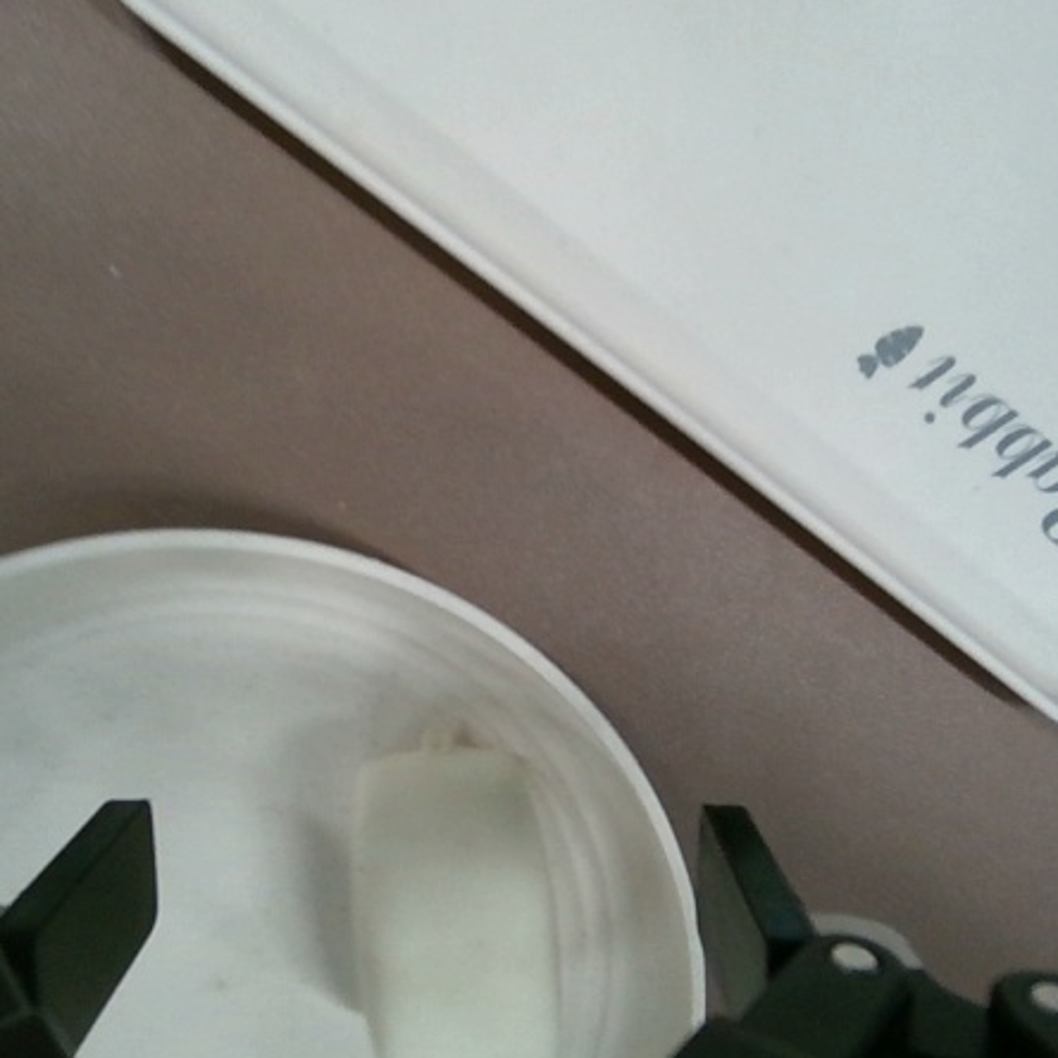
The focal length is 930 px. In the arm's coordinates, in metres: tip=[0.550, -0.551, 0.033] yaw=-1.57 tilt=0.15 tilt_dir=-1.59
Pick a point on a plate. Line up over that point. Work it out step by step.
Plate: at (220, 677)
Spot straight below the gripper: (420, 833)
Gap right in the image ≈ -0.038 m
Gap up in the image ≈ 0.028 m
Image right, in the arm's axes = (cos(yaw), sin(yaw)) = (cos(-1.57), sin(-1.57)) = (0.001, -1.000)
Image up, in the arm's axes = (-sin(yaw), cos(yaw)) = (1.000, 0.001)
Move = gap right × image right + gap up × image up = -0.038 × (0.001, -1.000) + 0.028 × (1.000, 0.001) = (0.028, 0.038) m
New position = tip + move = (0.550, -0.551) + (0.028, 0.038) = (0.578, -0.513) m
Length of the move = √(0.028² + 0.038²) = 0.047 m
Lined up before moving (within 0.02 m)? 0.047 ≥ 0.02, so no
